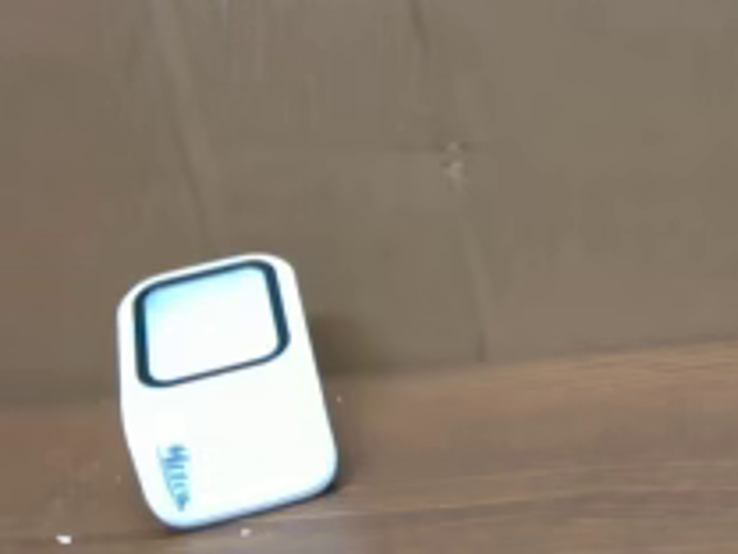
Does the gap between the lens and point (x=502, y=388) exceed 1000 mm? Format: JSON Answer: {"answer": false}
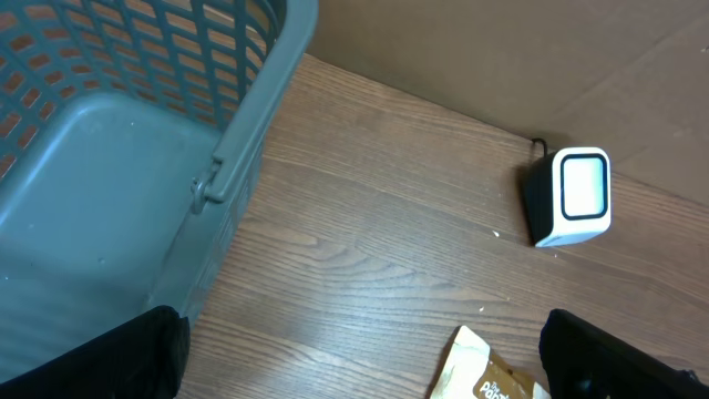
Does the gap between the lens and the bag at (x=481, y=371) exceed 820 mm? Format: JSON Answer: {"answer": false}
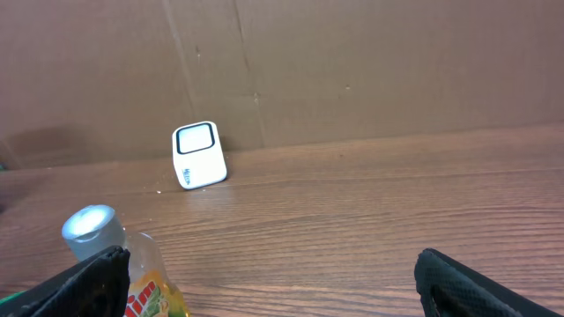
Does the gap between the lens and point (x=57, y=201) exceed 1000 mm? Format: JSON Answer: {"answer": false}
